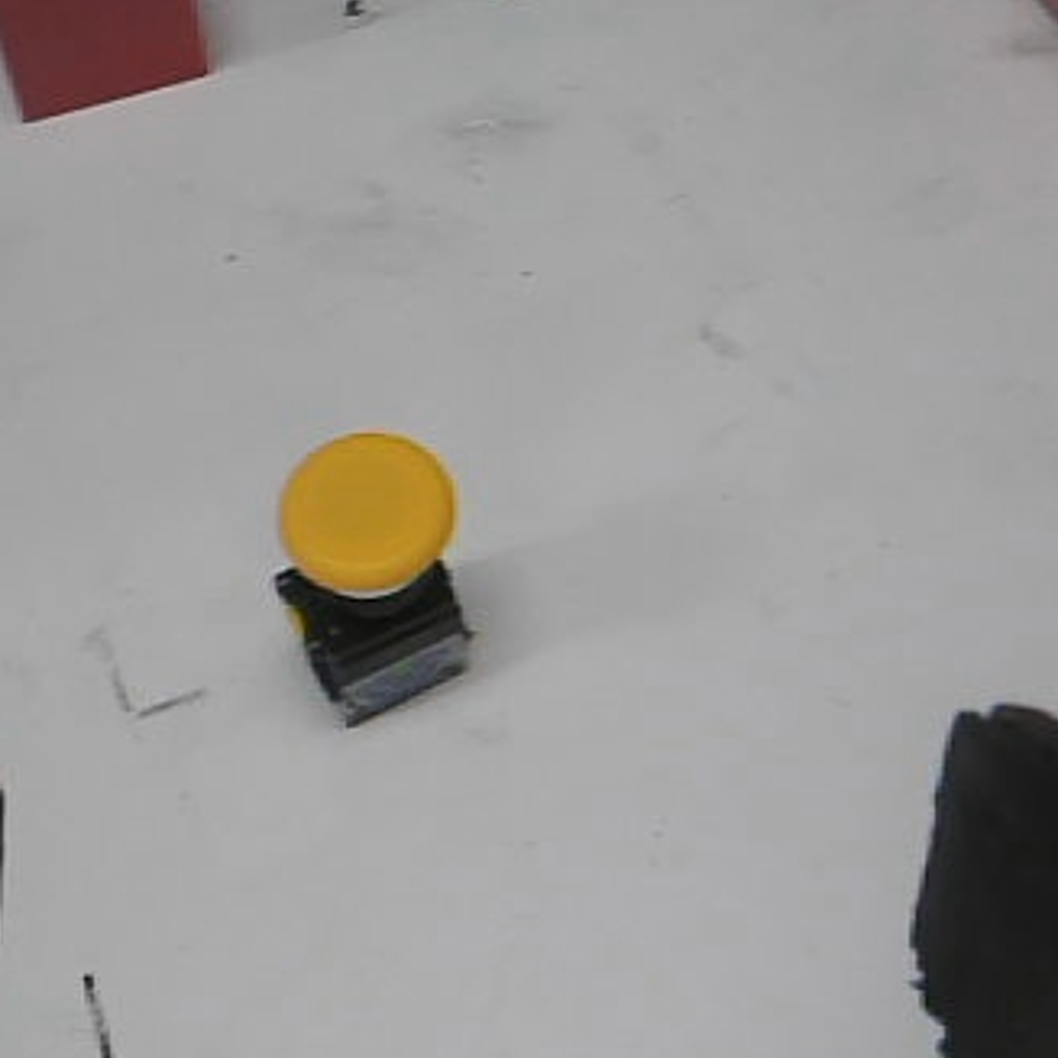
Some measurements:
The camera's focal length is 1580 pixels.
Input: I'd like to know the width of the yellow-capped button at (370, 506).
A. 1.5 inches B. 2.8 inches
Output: A. 1.5 inches
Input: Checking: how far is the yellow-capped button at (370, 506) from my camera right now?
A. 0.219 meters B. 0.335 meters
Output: B. 0.335 meters
